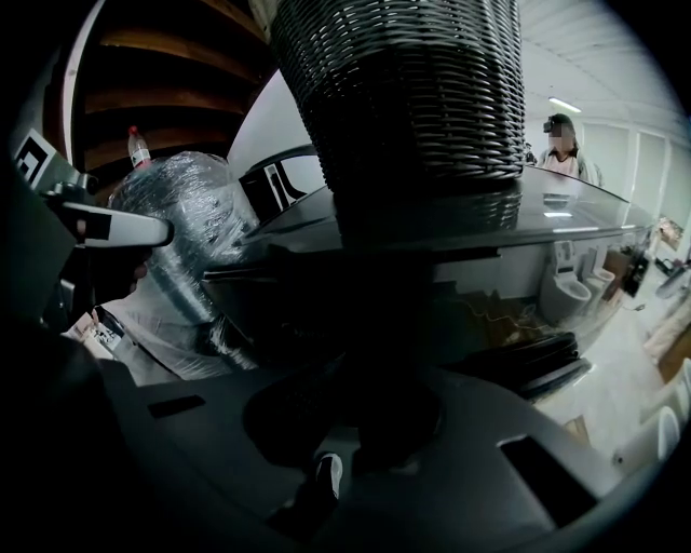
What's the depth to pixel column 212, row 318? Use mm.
368
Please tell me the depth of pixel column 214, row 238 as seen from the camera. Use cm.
36.4
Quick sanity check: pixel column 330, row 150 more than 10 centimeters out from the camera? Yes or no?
yes
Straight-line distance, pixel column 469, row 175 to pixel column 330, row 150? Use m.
0.170
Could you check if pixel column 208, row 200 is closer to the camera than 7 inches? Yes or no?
no
